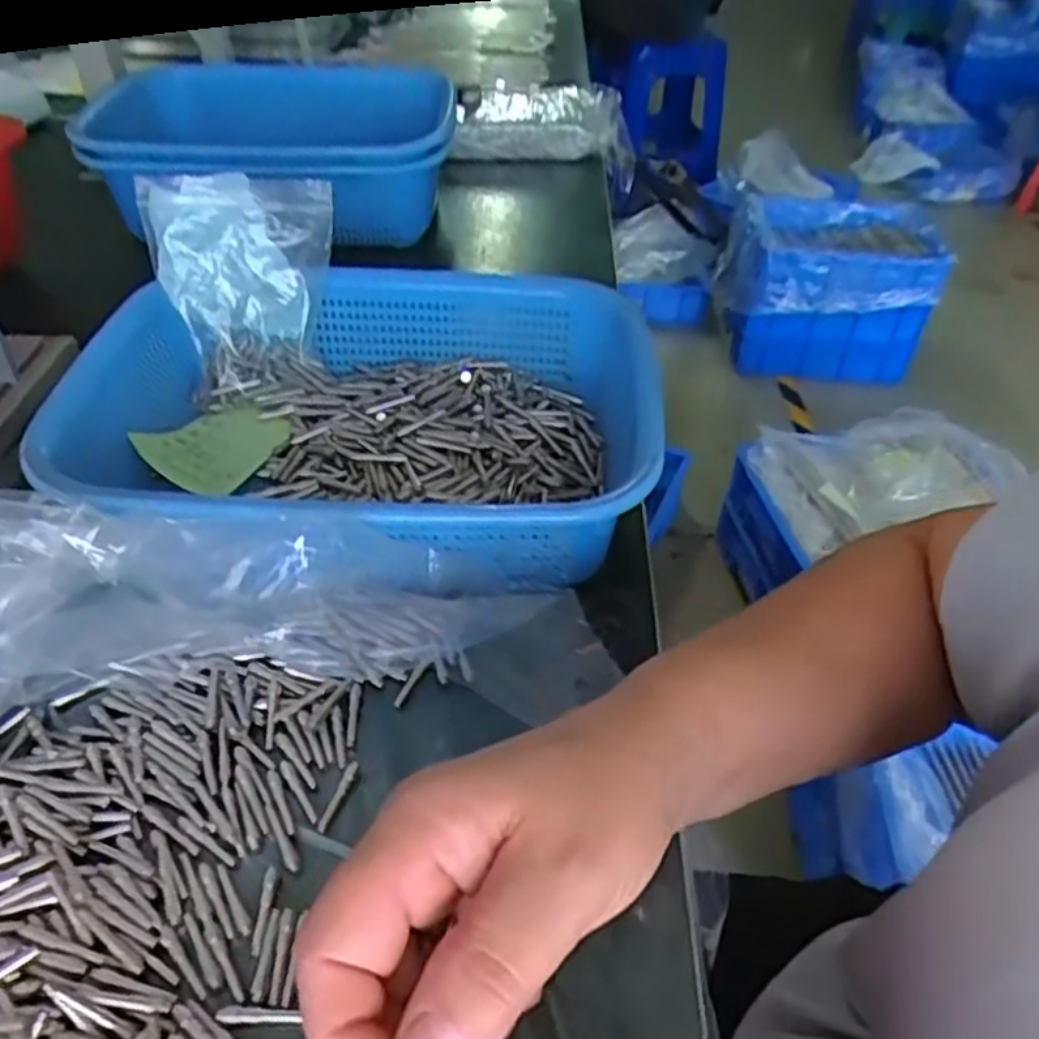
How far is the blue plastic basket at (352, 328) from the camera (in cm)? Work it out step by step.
Edge pixels: (72, 364), (663, 465)
Actual size ≈ 31.7 cm
Size in the image = √((663 - 72)² + (465 - 364)²) = 600 px
Focal length ≈ 810 px
Distance = focal length × actual size / size in the image = 810 × 31.7 / 600 = 42.8 cm
